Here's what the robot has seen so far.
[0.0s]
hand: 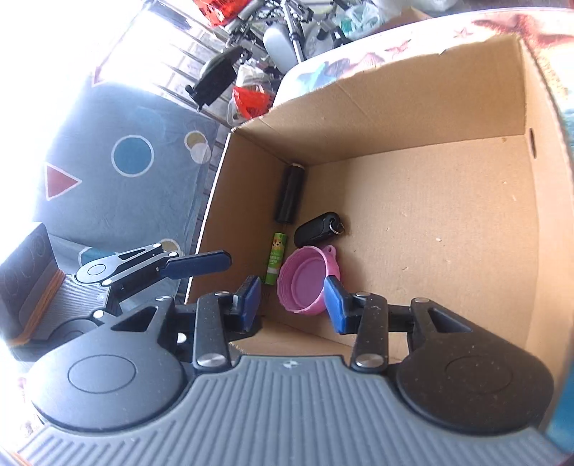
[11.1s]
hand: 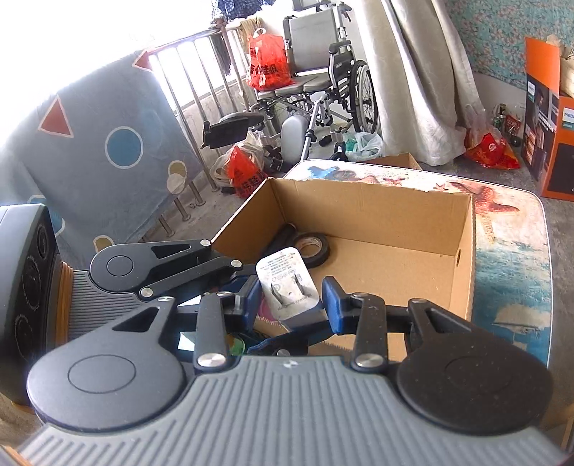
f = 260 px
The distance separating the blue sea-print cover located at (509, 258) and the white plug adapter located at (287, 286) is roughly thirty-nine centimetres.
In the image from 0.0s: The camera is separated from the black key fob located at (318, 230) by thirty-one centimetres.
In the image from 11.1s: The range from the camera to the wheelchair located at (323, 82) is one hundred twenty-two centimetres.
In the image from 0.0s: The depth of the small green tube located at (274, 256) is thirty-four centimetres.
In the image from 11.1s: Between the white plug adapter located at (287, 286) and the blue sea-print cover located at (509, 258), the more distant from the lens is the blue sea-print cover.
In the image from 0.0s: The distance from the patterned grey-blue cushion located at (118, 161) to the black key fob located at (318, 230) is one hundred twenty-two centimetres.
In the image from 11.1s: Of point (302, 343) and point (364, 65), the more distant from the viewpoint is point (364, 65).
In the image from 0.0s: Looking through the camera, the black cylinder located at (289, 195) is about thirty-five centimetres away.
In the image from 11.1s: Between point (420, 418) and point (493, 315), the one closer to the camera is point (420, 418).
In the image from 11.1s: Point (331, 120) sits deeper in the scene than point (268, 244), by eighty-one centimetres.
